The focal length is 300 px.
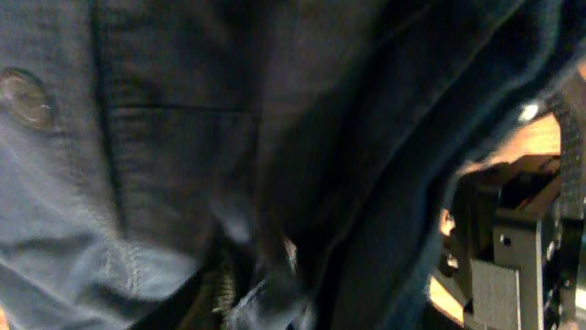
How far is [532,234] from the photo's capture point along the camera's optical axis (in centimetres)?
9.2

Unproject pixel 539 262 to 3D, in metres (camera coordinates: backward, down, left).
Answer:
(-0.093, 0.031, -0.077)

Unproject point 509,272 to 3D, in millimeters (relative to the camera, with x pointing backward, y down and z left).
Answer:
(-98, 36, -71)

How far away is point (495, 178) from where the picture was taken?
0.12m

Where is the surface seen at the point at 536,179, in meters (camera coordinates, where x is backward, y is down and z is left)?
(-0.114, 0.005, -0.093)

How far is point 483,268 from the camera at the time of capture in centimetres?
10.6

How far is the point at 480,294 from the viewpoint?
108mm

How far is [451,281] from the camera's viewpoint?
0.14 meters

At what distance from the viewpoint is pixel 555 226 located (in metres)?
0.10

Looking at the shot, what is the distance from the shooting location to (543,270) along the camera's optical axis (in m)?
0.10

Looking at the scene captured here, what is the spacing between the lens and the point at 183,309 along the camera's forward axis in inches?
2.38

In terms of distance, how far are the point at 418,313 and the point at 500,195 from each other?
7.3 cm

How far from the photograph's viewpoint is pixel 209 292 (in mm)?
70
